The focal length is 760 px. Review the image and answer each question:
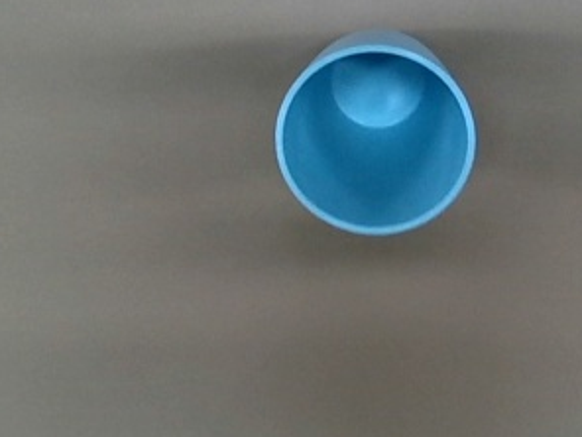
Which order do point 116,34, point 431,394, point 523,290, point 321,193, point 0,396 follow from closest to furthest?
point 321,193
point 116,34
point 523,290
point 431,394
point 0,396

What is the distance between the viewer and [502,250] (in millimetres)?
422

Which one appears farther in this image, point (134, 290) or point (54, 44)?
point (134, 290)

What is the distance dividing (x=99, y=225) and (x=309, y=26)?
0.165 metres

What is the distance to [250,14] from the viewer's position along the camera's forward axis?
0.385m

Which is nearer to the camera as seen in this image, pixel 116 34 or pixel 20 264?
pixel 116 34

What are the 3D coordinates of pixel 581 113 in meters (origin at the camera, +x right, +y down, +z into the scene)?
(0.152, -0.055, 0.386)

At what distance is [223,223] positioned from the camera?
432mm

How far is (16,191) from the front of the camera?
437 millimetres

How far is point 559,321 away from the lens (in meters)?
0.436

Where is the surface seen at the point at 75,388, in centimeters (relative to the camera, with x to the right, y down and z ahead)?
(-13.2, 10.5, 48.6)

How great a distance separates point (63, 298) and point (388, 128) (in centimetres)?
21.7

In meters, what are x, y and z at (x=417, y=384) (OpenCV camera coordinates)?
(0.077, 0.100, 0.461)

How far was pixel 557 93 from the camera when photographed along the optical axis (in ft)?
1.260

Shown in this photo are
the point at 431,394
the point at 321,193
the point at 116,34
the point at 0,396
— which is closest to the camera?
the point at 321,193

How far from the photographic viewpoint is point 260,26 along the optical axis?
15.21 inches

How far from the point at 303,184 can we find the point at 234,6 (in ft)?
0.384

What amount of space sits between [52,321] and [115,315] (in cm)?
3.9

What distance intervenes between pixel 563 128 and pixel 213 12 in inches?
7.54

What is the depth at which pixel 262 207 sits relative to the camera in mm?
426

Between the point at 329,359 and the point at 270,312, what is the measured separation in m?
0.047

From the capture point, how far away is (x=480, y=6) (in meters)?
0.371

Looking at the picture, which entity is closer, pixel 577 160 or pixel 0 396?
pixel 577 160
